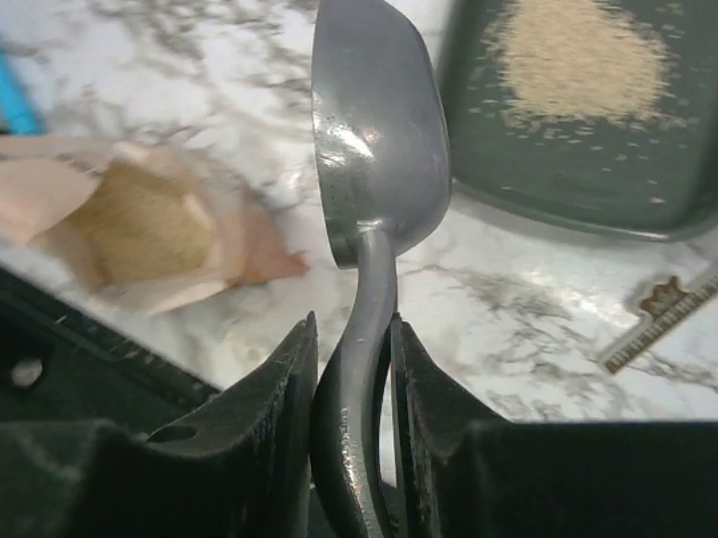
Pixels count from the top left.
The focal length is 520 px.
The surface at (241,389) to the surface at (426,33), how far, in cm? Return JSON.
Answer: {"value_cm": 49.4}
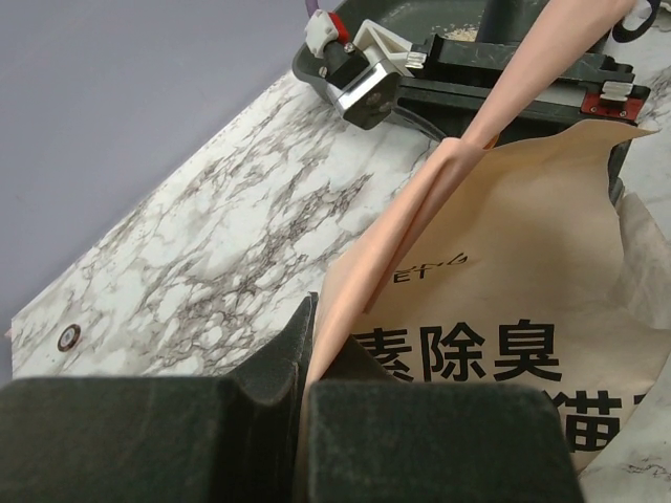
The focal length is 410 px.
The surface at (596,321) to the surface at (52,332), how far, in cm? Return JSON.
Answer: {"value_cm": 69.1}
